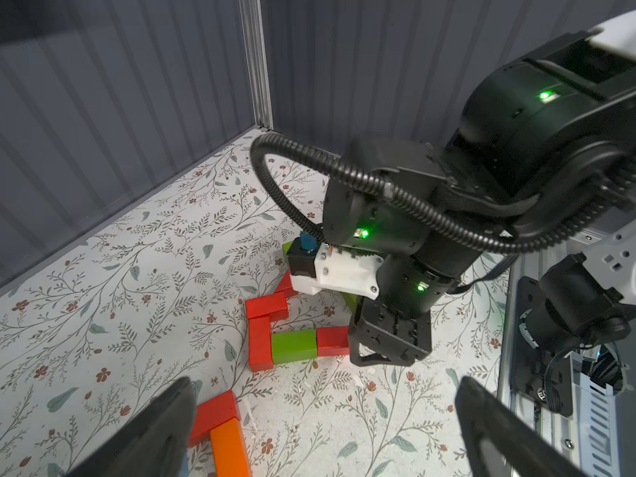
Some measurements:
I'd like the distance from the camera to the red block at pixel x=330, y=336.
14.6 inches
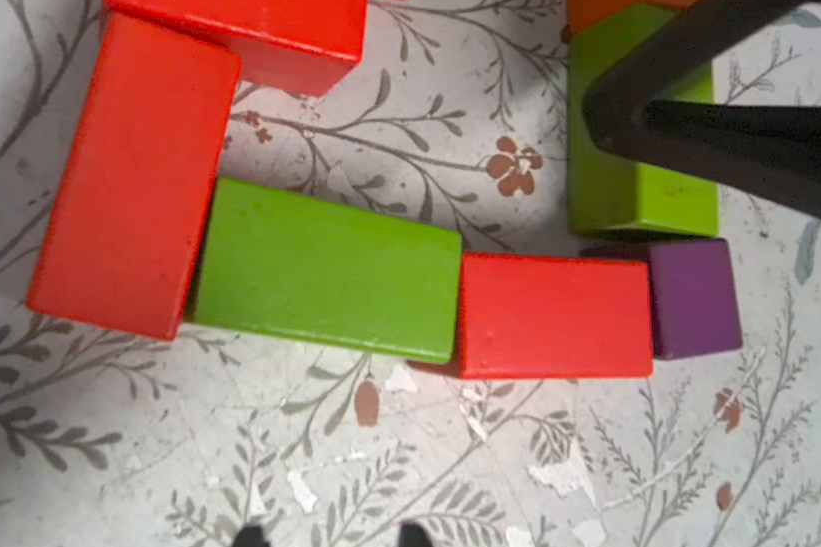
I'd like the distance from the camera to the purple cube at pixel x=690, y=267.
7.3 inches
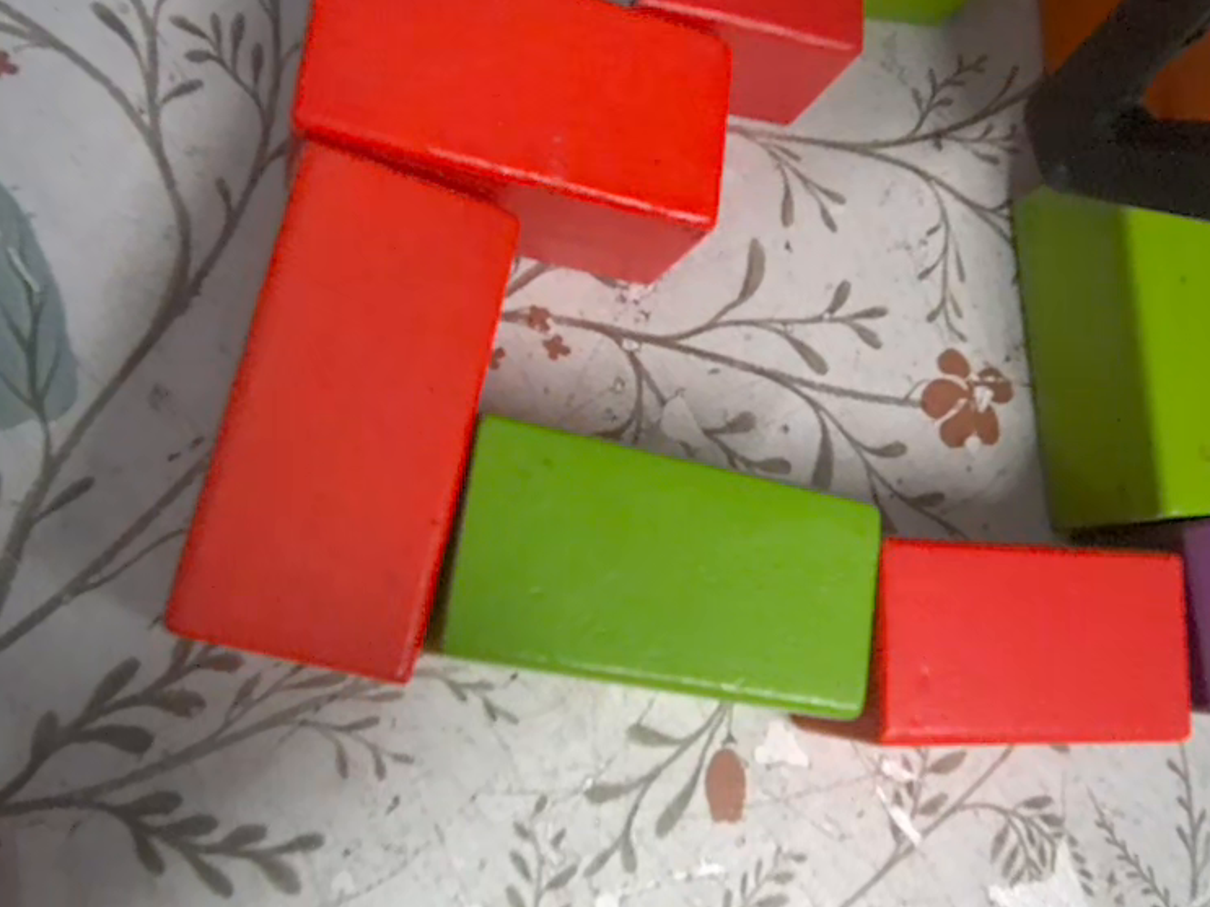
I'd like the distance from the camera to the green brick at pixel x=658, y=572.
5.8 inches
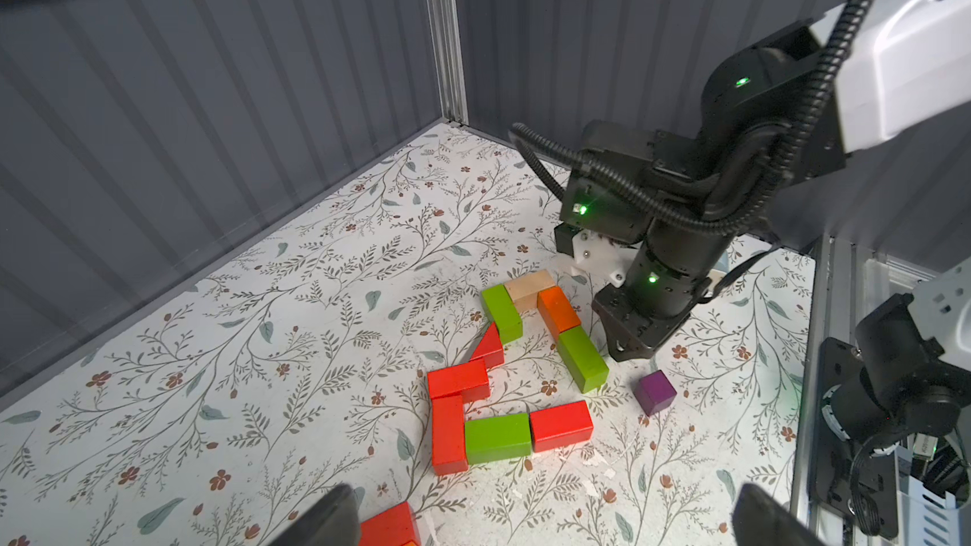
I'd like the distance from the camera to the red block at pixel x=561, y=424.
14.5 inches
